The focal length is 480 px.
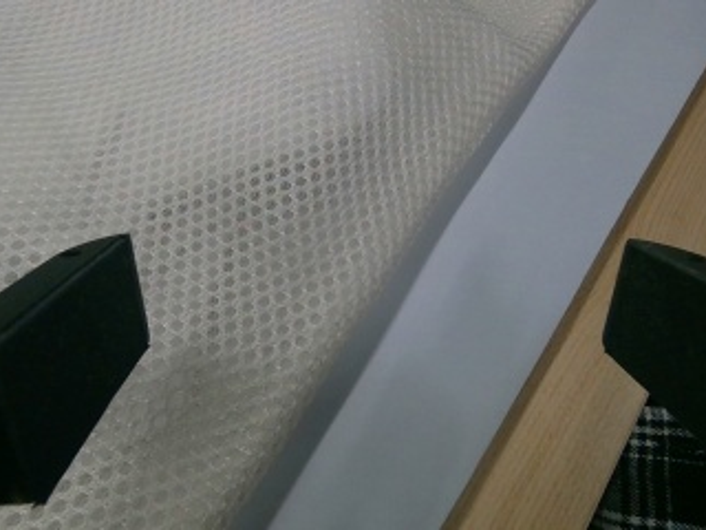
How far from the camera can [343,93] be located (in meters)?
0.148

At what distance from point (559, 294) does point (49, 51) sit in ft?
0.600

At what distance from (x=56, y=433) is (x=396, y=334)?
8.7 centimetres

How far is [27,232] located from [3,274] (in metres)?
0.020

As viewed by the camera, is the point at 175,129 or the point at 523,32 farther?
the point at 523,32

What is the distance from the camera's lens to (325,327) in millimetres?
123

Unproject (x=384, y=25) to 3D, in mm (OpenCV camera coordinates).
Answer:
(10, -79, 158)

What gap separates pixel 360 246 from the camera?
0.431 ft

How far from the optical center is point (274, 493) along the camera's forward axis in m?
0.117

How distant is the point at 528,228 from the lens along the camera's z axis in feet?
0.495

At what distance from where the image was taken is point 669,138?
0.566ft

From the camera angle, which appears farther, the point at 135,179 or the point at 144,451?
the point at 135,179

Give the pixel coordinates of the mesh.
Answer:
(261, 166)

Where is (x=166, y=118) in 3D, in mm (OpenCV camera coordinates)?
(-59, -46, 149)

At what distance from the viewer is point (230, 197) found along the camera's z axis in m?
0.136

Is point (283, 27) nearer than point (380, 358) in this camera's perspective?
No

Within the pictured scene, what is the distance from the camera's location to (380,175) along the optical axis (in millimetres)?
142

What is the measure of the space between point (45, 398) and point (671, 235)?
0.578 ft
